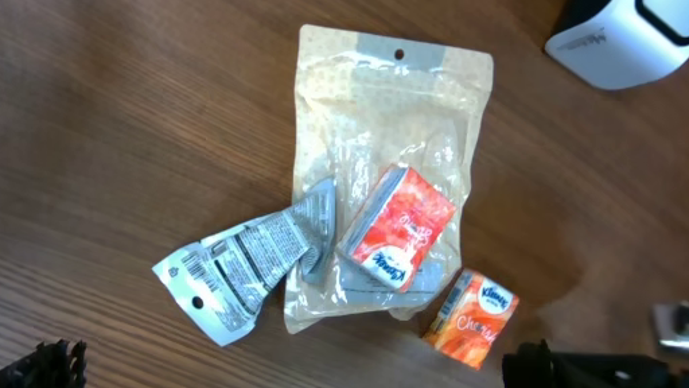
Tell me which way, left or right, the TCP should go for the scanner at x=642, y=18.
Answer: right
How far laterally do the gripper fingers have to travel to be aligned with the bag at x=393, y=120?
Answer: right by 7.2 cm
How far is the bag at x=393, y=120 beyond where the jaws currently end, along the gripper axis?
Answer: 24.1 cm
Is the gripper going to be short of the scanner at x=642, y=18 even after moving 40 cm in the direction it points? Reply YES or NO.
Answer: NO
